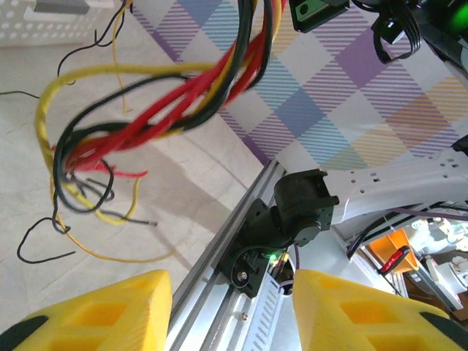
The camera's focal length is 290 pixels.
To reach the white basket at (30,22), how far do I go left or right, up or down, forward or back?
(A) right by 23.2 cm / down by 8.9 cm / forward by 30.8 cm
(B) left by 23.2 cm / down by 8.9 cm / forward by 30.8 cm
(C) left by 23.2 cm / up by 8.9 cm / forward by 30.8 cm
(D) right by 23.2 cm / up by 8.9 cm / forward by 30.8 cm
C
